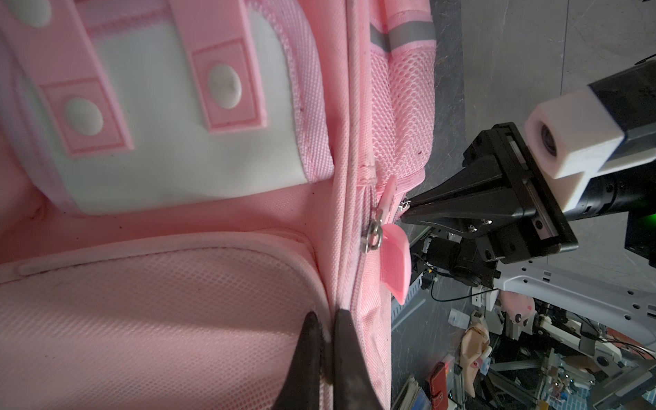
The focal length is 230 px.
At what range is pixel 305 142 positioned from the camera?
92mm

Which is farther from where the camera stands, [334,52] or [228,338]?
[228,338]

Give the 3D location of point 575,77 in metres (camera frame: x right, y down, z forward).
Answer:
(0.535, -0.259, 0.489)

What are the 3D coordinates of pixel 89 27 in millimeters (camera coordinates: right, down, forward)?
(-76, -53, 72)

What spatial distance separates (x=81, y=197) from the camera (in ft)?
0.305

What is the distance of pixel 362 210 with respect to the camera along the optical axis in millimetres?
104

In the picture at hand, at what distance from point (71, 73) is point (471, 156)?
25.8 centimetres

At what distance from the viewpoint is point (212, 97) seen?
0.266 ft

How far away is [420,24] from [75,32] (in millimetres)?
150

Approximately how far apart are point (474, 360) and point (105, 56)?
39.68 inches

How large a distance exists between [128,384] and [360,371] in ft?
0.353

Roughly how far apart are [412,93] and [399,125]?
1.8cm

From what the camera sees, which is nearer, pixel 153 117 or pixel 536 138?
pixel 153 117

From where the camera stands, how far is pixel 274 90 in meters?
0.082

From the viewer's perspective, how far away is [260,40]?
75mm

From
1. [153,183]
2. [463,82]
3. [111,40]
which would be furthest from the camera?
[463,82]

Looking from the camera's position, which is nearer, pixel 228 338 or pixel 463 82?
pixel 228 338

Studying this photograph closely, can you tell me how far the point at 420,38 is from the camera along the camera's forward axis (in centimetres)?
12.9

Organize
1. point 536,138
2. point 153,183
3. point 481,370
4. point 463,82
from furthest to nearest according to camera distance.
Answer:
point 481,370
point 463,82
point 536,138
point 153,183

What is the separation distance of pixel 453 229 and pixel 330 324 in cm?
16.0

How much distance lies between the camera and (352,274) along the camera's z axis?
10.3 cm

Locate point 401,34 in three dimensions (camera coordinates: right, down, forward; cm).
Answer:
(4.1, -9.0, 12.7)

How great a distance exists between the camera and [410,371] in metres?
0.581
